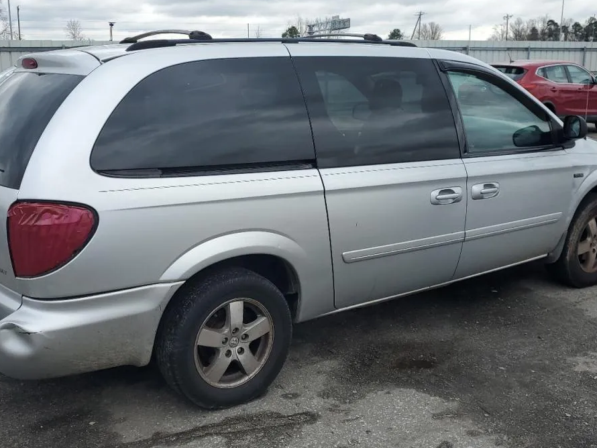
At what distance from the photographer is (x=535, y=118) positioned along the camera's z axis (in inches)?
191

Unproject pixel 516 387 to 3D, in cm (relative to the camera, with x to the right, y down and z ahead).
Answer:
(118, 89, 380)

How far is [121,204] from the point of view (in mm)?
2977

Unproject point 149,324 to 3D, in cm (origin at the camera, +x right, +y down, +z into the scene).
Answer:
(-68, 46, 317)

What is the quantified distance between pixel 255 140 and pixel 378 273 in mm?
1082

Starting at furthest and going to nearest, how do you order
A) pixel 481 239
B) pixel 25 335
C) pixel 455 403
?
pixel 481 239, pixel 455 403, pixel 25 335

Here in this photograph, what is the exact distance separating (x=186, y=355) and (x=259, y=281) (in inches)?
19.5

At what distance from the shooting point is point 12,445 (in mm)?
3194

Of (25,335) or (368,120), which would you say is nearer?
(25,335)

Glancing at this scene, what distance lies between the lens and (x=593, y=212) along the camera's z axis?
5170mm

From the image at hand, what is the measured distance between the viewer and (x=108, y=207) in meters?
2.95

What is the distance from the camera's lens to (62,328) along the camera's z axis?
2.96 meters

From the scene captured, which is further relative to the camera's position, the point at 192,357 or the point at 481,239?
the point at 481,239

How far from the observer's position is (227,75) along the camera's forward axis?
347 centimetres

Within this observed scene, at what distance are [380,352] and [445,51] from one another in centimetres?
194

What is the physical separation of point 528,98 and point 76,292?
3.35 meters

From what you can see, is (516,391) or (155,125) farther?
(516,391)

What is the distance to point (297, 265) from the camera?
3.57 meters

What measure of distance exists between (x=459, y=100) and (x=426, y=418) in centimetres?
198

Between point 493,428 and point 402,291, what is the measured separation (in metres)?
1.05

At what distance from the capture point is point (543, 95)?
14981mm

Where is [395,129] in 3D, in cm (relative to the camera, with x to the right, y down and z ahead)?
(55, -54, 398)

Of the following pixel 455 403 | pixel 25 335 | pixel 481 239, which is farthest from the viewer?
pixel 481 239
